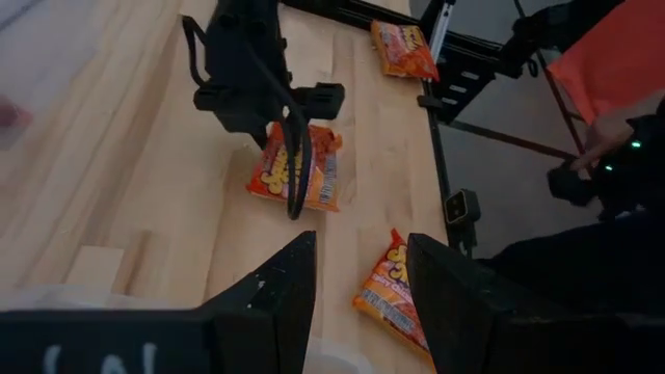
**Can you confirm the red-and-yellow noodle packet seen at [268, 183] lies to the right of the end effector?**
no

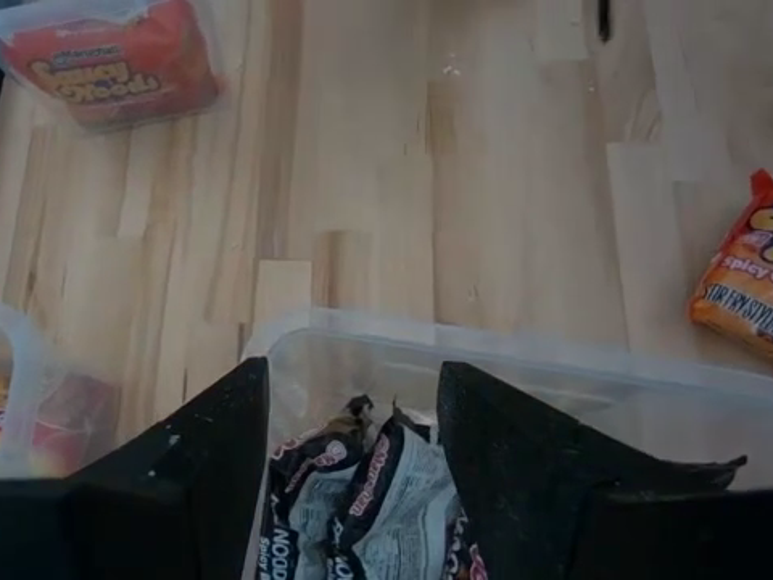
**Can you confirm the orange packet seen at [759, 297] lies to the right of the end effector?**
yes

